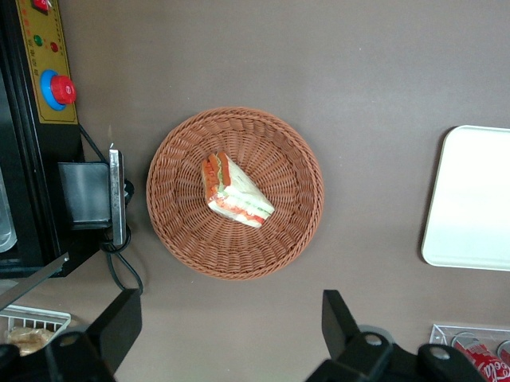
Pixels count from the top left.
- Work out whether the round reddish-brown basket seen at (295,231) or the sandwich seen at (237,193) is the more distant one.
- Probably the round reddish-brown basket.
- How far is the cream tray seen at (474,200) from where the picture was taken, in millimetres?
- Close to 572 mm.
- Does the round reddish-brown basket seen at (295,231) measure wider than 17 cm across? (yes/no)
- Yes
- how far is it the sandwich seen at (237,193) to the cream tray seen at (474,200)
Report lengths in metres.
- Approximately 0.453 m.
